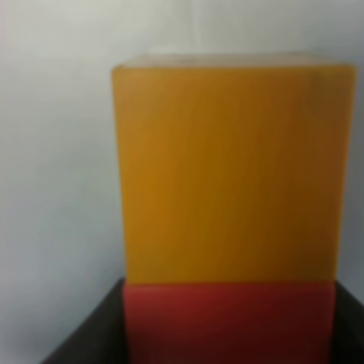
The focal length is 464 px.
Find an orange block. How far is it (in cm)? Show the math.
Location: (232, 173)
Edge pixels: (121, 170), (344, 168)
Apparent size = sqrt((344 - 121)^2 + (170 - 168)^2) = 223 px
True size ≈ 4.2 cm
Depth = focal length * true size / apparent size = 464 * 4.2 / 223 = 8.7 cm
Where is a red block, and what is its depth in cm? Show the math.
Location: (228, 322)
Edge pixels: (125, 322), (331, 322)
Apparent size = 331 - 125 = 206 px
True size ≈ 4.4 cm
Depth = focal length * true size / apparent size = 464 * 4.4 / 206 = 9.9 cm
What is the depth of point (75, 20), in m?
0.116
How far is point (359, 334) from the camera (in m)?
0.096
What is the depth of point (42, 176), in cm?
12.7
